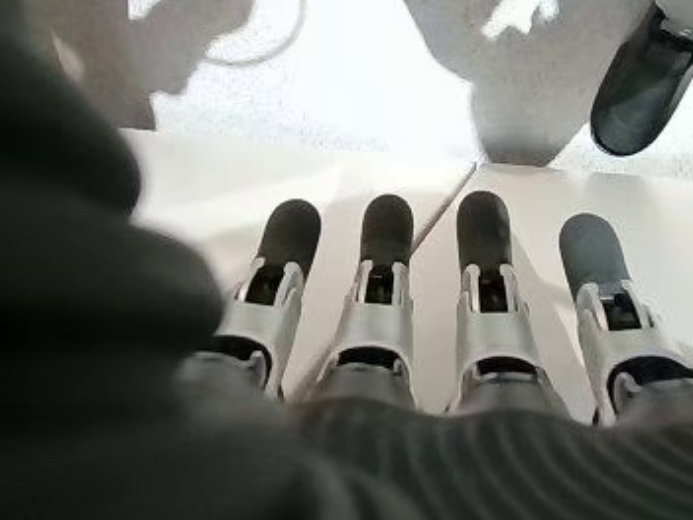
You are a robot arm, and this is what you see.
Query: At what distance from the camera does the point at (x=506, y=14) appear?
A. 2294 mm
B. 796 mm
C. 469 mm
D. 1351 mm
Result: C
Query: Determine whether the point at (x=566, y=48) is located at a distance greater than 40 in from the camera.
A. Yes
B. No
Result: B
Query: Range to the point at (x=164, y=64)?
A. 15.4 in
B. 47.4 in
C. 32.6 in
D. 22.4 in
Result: D
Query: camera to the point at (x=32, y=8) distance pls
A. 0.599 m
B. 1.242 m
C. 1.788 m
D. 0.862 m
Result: A
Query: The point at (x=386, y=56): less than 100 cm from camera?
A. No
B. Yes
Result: B
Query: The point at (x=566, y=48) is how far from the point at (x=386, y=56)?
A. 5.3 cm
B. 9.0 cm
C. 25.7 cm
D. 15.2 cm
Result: D
